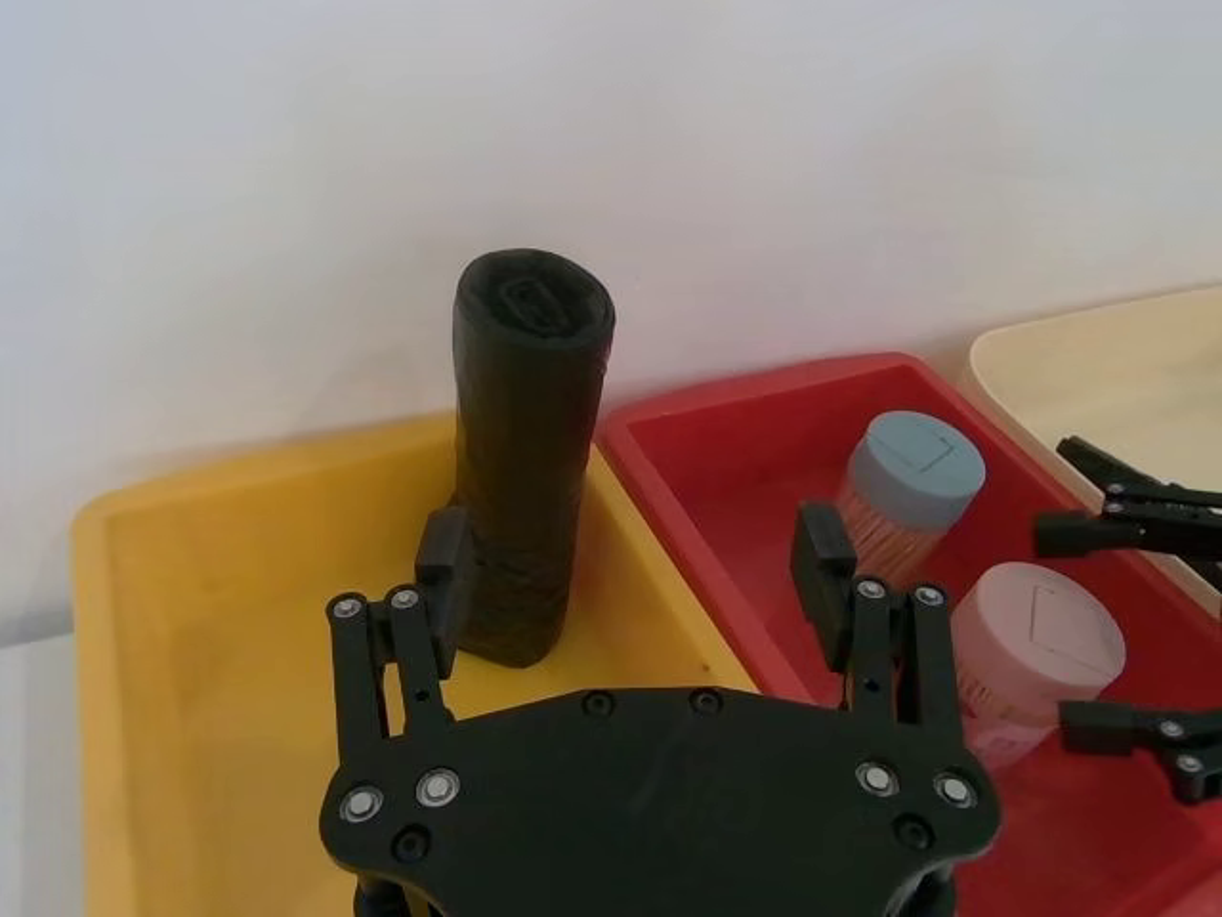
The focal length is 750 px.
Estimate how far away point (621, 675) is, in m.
0.311
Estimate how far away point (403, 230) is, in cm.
24.7
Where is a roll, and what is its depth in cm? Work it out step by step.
Position in the image: (526, 459)
Opposite edges: (457, 447), (585, 468)
Size in pixels = √((585 - 457)² + (468 - 447)²) = 130 px
Physical size ≈ 4.0 cm
Distance from the camera = focal length · physical size / size in pixels = 750 · 4.0 / 130 = 23.1 cm
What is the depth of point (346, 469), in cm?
28.1
